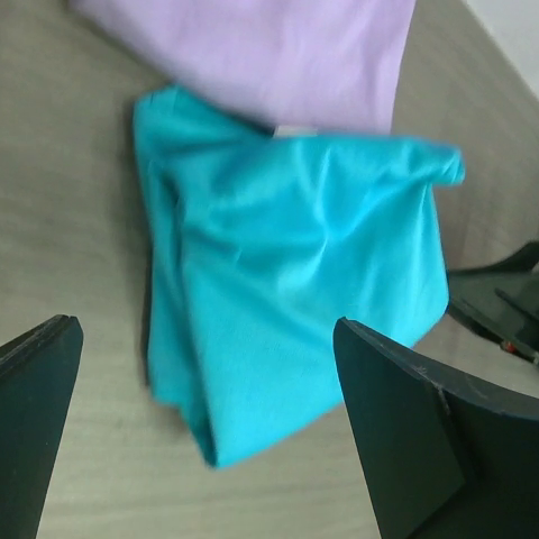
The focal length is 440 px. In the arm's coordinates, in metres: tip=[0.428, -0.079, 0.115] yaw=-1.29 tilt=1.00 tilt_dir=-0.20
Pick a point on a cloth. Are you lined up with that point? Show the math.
Cloth: at (284, 236)
Where the gripper would land if lowered straight down: (96, 301)
Offset right in the picture ≈ 0.089 m
Offset up in the picture ≈ 0.035 m
Picture right, in the arm's axes = (cos(yaw), sin(yaw)) = (cos(-1.29), sin(-1.29)) = (0.277, -0.961)
Picture up, in the arm's axes = (-sin(yaw), cos(yaw)) = (0.961, 0.277)
Move = offset right × picture right + offset up × picture up = 0.089 × (0.277, -0.961) + 0.035 × (0.961, 0.277) = (0.058, -0.076) m
Target = tip + move = (0.428, -0.079) + (0.058, -0.076) = (0.486, -0.155) m
Distance to move = √(0.058² + (-0.076)²) = 0.096 m
Lined up (within 0.02 m)? 0.096 ≥ 0.02, so no
